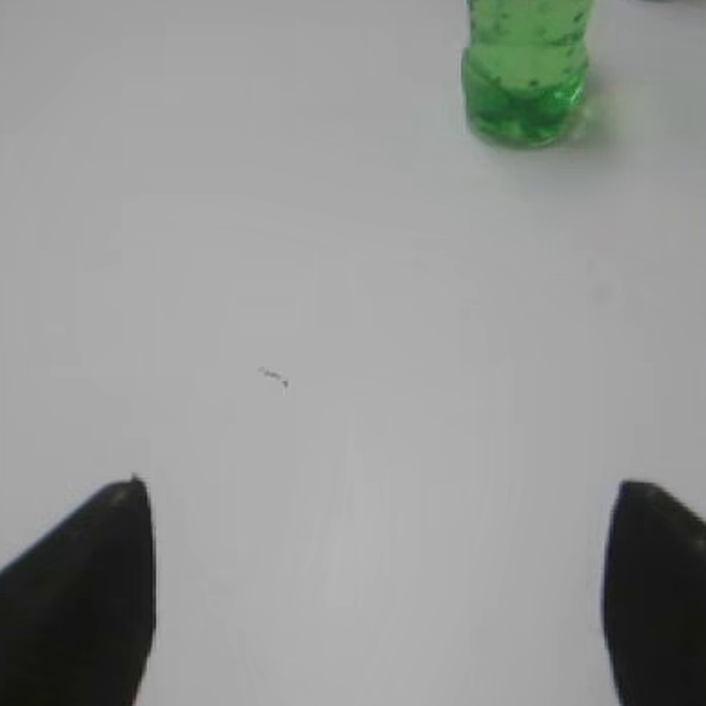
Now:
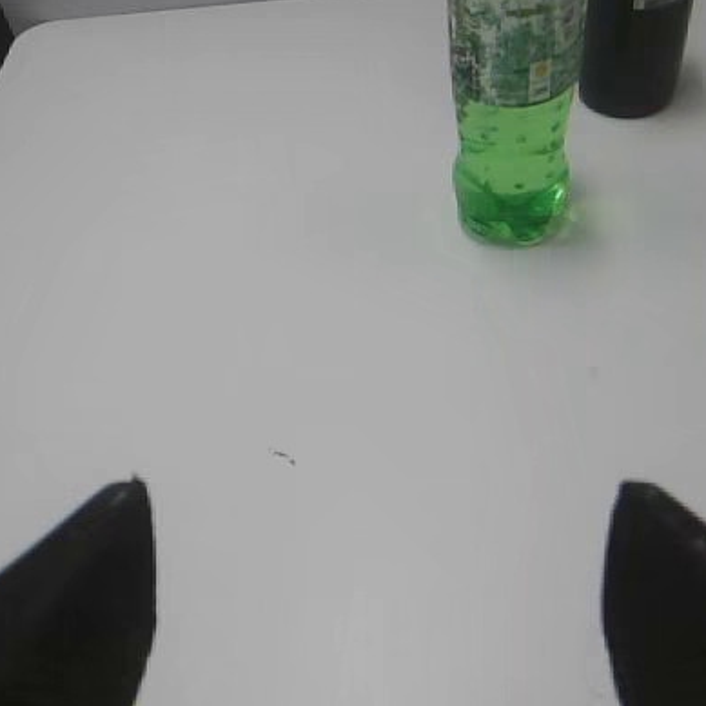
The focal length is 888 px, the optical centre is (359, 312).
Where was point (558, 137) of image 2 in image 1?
[579, 28]
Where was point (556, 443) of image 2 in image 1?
[561, 365]
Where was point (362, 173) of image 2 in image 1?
[362, 58]
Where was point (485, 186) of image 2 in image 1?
[496, 80]
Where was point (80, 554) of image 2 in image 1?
on the gripper
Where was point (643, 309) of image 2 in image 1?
[661, 219]
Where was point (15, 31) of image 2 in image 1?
out of view
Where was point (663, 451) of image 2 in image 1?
[673, 375]
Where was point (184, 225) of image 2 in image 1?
[169, 116]
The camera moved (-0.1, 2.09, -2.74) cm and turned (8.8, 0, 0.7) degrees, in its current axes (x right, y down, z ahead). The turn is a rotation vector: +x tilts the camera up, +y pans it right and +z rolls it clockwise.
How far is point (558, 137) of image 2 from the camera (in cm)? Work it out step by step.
In image 1: (579, 28)
Lens distortion: small
With the camera's turn undone = (579, 28) rotated by (-8.8, 0, -0.7) degrees = (569, 170)
Disparity in y = 170 - 137 = 33 px
Pixels from centre = 170 - 312 = -142 px
Depth = (focal length × move down - pixels from centre × move ahead) / disparity = (888 × 2.09 - (-142) × (-2.74)) / 33 = (1855.92 - 389.08) / 33 = 1466.84 / 33 = 44.4 cm
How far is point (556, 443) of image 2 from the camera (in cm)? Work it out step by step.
In image 1: (561, 365)
Lens distortion: small
With the camera's turn undone = (561, 365) rotated by (-8.8, 0, -0.7) degrees = (567, 502)
Disparity in y = 502 - 443 = 59 px
Pixels from centre = 502 - 312 = 190 px
Depth = (focal length × move down - pixels from centre × move ahead) / disparity = (888 × 2.09 - 190 × (-2.74)) / 59 = (1855.92 - (-520.6)) / 59 = 2376.52 / 59 = 40.3 cm
